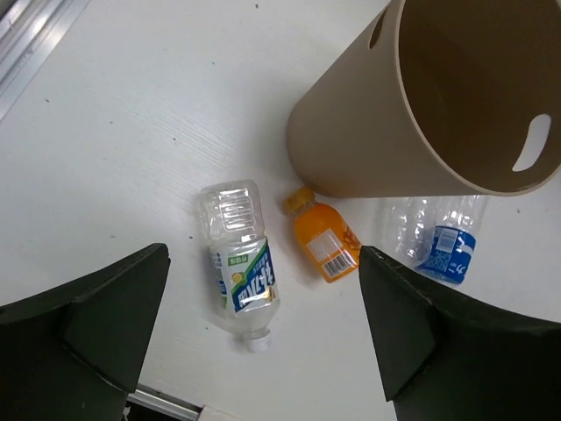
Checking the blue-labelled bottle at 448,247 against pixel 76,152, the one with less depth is pixel 76,152.
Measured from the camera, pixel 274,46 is 46 cm away.
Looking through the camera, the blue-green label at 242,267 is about 37 cm away.
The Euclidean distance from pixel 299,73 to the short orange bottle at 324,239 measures 23 cm.
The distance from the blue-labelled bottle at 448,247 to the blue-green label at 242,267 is 30 cm.
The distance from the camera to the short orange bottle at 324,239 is 41 cm.
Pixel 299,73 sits 47 cm from the camera.
